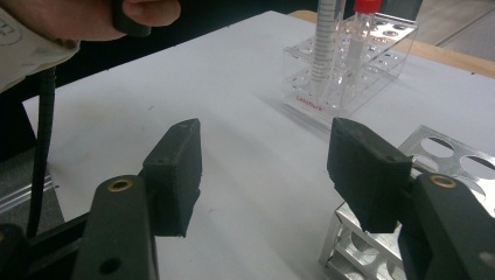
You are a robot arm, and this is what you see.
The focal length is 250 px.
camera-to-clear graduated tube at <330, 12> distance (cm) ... 22
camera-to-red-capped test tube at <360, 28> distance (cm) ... 23
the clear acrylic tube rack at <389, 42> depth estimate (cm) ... 28
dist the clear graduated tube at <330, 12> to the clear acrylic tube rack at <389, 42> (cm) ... 10
